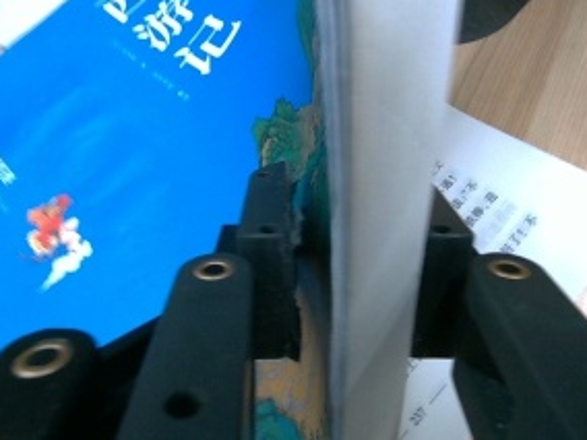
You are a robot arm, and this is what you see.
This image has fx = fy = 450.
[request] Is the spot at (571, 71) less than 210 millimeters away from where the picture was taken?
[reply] yes
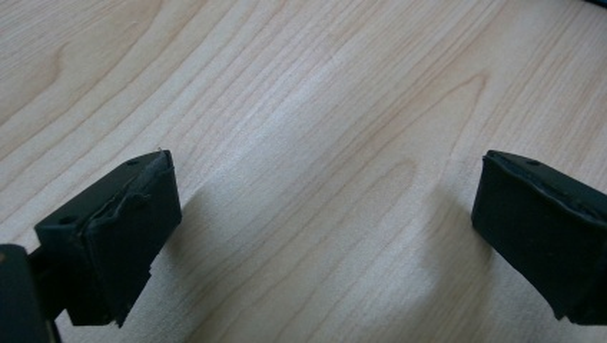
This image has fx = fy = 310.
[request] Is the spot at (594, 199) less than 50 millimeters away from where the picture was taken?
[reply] no
